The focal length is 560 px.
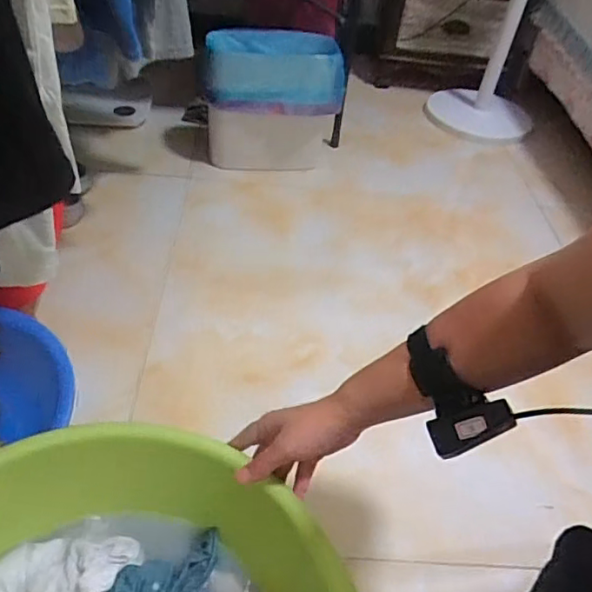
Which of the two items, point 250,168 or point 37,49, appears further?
point 250,168

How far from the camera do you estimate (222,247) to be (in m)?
1.08

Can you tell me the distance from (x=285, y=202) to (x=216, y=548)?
760mm

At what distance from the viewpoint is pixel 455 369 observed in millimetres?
484

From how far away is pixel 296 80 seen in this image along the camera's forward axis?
111.6cm

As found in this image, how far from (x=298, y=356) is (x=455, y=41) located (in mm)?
1153

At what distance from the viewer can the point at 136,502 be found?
0.61 metres

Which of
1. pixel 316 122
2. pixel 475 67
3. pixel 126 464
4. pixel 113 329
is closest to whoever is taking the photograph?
pixel 126 464

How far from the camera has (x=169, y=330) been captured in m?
0.92

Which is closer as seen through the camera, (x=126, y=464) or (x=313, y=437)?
(x=313, y=437)

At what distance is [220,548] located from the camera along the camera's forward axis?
0.62m

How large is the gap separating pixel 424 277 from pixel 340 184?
350mm

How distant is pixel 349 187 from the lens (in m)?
1.30

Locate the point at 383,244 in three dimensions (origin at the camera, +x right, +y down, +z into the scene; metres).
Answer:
(0.179, -0.106, 1.157)

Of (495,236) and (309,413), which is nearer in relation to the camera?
(309,413)

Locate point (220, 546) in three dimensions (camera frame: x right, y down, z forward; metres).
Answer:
(-0.083, 0.274, 0.621)

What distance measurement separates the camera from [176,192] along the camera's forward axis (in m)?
1.16

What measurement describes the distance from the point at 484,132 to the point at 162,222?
909mm

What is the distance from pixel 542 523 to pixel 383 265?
20.51 inches

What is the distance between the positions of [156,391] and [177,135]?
0.71 metres

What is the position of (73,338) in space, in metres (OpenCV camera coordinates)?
(-0.335, 0.064, 0.832)

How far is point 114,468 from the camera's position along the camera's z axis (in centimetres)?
58.7

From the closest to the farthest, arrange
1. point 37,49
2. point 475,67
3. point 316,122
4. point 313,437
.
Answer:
point 37,49
point 313,437
point 316,122
point 475,67
